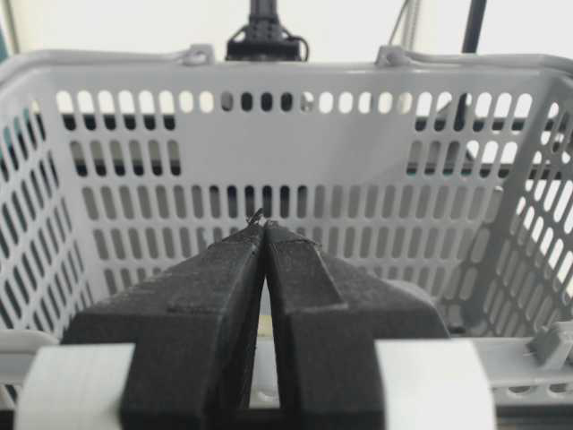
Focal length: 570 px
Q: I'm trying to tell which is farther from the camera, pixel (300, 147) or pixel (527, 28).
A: pixel (527, 28)
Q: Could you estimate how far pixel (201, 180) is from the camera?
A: 17.9 inches
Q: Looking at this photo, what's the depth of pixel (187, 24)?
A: 47.3 inches
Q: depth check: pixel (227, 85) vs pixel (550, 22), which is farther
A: pixel (550, 22)
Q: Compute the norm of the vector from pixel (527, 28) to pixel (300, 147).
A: 38.5 inches
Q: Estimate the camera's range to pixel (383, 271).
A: 21.3 inches
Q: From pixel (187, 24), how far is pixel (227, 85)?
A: 34.4 inches
